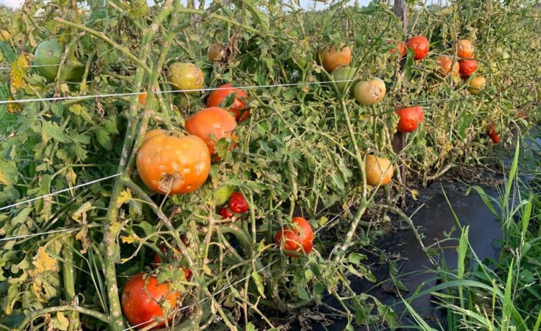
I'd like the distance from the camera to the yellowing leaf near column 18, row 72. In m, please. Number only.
0.766
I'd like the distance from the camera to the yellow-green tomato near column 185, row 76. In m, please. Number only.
0.931
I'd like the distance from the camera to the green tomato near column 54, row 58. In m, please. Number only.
0.840
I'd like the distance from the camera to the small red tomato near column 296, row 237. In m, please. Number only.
0.996
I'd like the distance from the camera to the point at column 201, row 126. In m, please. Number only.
0.830
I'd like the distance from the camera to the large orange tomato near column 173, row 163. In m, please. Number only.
0.731
